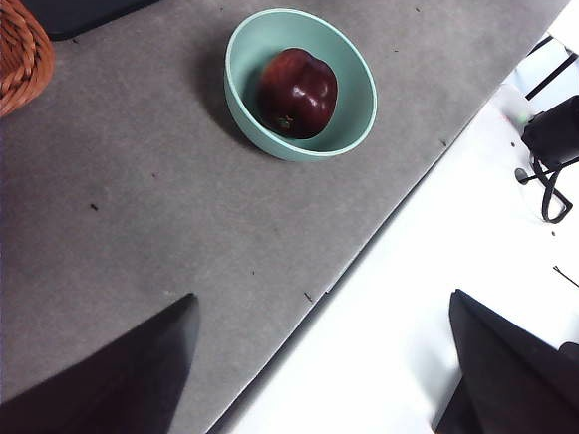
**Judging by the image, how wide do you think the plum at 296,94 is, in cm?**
6.3 centimetres

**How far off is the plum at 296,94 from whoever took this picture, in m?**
0.334 metres

